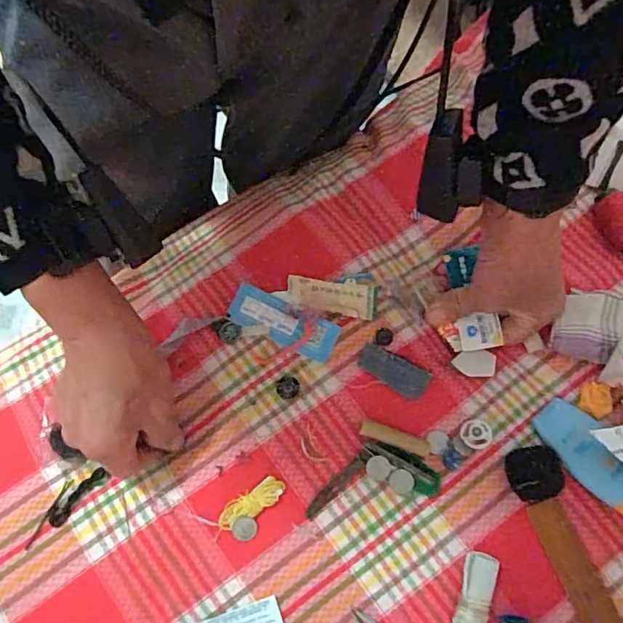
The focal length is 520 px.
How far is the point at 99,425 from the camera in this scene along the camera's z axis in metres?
0.327

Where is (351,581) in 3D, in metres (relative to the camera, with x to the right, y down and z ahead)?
(0.030, 0.200, 0.370)

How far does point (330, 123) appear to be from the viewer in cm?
49.6

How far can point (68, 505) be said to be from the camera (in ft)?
1.248

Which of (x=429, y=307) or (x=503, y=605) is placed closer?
(x=503, y=605)

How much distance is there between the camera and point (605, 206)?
18.24 inches

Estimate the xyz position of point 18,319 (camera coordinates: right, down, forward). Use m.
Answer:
(-0.646, 0.018, 1.122)

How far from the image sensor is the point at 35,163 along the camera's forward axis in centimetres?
30.1

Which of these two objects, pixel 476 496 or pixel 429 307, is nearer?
pixel 476 496

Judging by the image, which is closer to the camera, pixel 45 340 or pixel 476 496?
pixel 476 496

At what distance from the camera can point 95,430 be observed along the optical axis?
0.328m

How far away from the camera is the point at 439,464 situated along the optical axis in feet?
1.305

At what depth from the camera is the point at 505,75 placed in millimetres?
306

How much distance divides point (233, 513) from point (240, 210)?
27.9 centimetres

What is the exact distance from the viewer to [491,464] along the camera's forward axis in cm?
39.8

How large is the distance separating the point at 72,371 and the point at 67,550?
143mm

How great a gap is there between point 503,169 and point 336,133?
222 mm

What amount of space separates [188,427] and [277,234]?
184mm

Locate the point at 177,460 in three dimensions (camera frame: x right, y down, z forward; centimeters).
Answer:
(-10.6, 11.8, 39.8)

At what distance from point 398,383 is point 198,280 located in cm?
19.6

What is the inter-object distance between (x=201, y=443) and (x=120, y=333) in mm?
121
